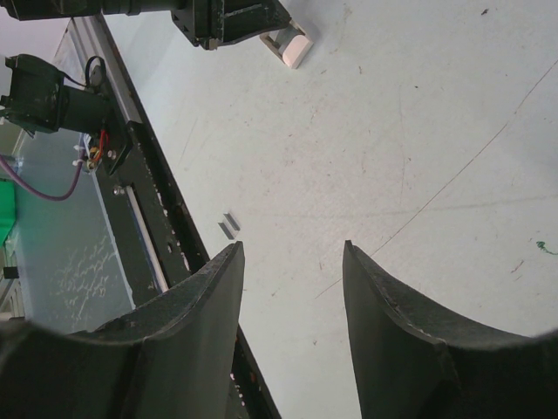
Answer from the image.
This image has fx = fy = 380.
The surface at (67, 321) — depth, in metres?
0.630 metres
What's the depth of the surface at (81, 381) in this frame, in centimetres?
4.3 centimetres
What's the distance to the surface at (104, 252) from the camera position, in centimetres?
56.5 centimetres
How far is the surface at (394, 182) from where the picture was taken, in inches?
10.9 inches
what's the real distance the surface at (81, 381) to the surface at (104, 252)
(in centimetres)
57.3 centimetres
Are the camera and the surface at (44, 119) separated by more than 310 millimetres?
Yes
